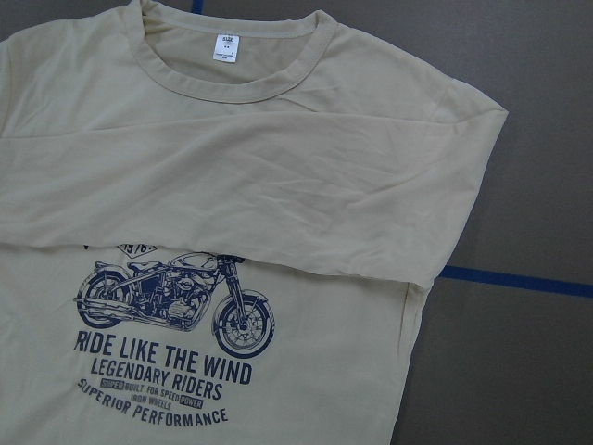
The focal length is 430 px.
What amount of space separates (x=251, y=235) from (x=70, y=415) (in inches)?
8.39

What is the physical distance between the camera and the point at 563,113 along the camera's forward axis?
13.97 inches

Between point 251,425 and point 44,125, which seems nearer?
point 251,425

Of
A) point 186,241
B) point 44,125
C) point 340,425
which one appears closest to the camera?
point 340,425

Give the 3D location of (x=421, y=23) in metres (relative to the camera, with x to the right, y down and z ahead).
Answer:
(0.109, -0.174, 0.377)

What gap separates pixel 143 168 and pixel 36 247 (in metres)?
0.118

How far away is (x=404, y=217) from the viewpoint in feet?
1.144

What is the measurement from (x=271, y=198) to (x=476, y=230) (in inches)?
6.74

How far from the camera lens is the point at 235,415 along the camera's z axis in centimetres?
34.5

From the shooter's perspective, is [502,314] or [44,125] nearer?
[502,314]

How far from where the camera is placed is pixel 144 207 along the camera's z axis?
1.223ft

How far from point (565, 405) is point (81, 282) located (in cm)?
40.6

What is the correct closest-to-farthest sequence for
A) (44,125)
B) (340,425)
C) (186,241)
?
(340,425), (186,241), (44,125)

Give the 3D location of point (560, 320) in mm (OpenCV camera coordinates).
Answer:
(205, 78, 334)

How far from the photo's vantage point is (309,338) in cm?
34.6

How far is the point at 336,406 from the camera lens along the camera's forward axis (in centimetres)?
33.8

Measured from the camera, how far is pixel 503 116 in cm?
34.7

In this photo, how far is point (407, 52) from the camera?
0.372 metres

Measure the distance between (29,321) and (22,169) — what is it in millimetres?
137

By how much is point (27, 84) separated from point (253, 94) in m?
0.219

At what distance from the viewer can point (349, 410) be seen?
337 millimetres

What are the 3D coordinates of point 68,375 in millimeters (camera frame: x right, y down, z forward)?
(-194, 130, 362)

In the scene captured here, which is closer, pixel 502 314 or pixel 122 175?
pixel 502 314
